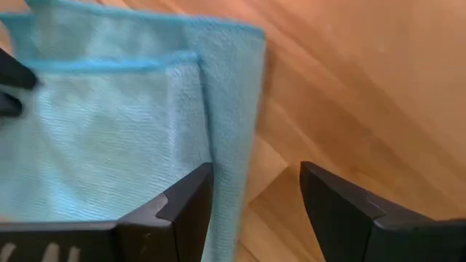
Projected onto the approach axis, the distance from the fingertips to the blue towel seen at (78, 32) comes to 0.067 meters.
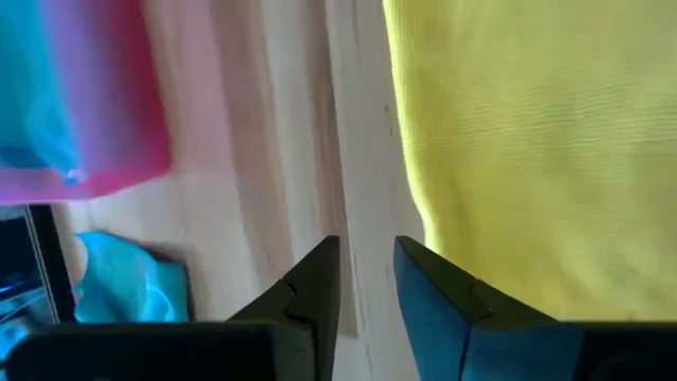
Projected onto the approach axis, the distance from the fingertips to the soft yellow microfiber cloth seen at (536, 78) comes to 0.053 meters.
